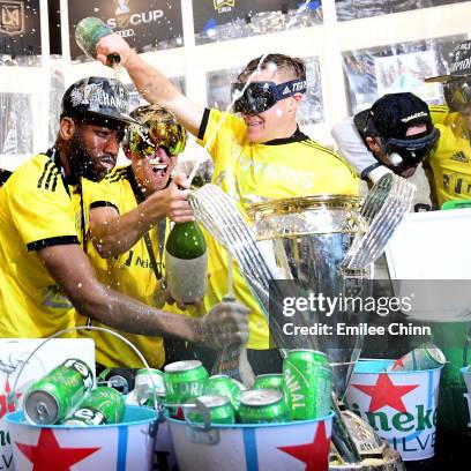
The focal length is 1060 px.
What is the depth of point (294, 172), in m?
2.404
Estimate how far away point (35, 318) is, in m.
2.554
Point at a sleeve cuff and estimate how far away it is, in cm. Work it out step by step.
Pixel: (52, 243)
Edges: (27, 246), (76, 238)
Span in the image = sqrt((76 - 27)^2 + (246 - 238)^2) = 50 px
Real span ≈ 11.8 cm
Depth = focal length * real span / span in the image = 1060 * 11.8 / 50 = 250.2 cm
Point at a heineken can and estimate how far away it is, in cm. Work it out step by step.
Pixel: (307, 383)
Edges: (303, 349), (311, 418)
Span in the image = sqrt((311 - 303)^2 + (418 - 349)^2) = 69 px
Real span ≈ 11.0 cm
Depth = focal length * real span / span in the image = 1060 * 11.0 / 69 = 169.0 cm
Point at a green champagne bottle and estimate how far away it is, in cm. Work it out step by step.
Pixel: (186, 262)
Edges: (185, 223), (187, 301)
Span in the image = sqrt((187 - 185)^2 + (301 - 223)^2) = 78 px
Real span ≈ 18.0 cm
Depth = focal length * real span / span in the image = 1060 * 18.0 / 78 = 244.6 cm
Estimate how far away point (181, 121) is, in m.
2.510
